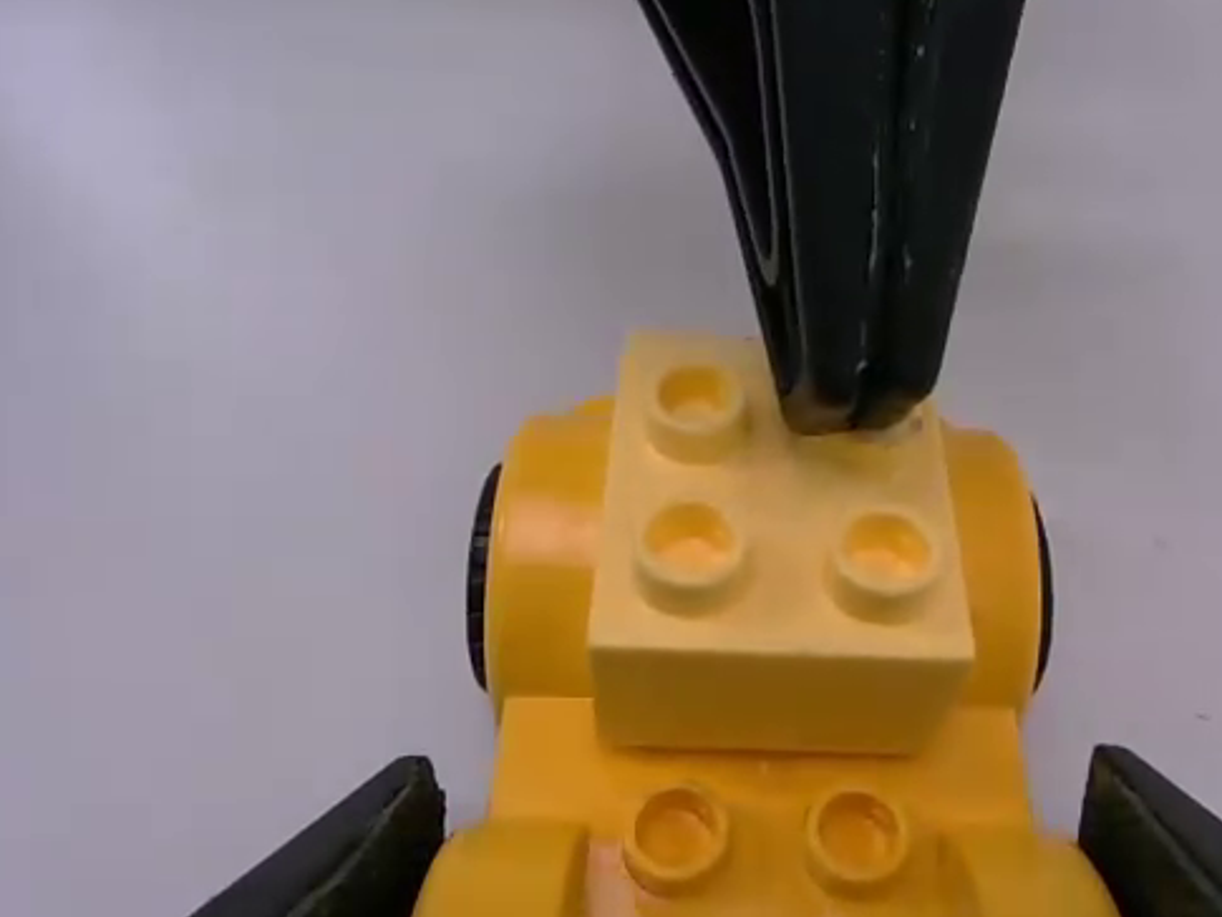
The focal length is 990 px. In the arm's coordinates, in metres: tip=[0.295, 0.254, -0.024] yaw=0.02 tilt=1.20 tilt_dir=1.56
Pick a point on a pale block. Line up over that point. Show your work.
Pale block: at (779, 681)
Where the gripper would land: (766, 809)
Offset right in the picture ≈ 0.000 m
Offset up in the picture ≈ 0.005 m
Picture right, in the arm's axes = (cos(yaw), sin(yaw)) = (cos(0.02), sin(0.02)) = (1.000, 0.020)
Picture up, in the arm's axes = (-sin(yaw), cos(yaw)) = (-0.020, 1.000)
Move = offset right * picture right + offset up * picture up = 0.000 * (1.000, 0.020) + 0.005 * (-0.020, 1.000) = (0.000, 0.005) m
Target = tip + move = (0.295, 0.254) + (0.000, 0.005) = (0.295, 0.259) m
Distance to move = sqrt(0.000^2 + 0.005^2) = 0.005 m
Already lined up (within 0.02 m)? 0.005 < 0.02, so yes
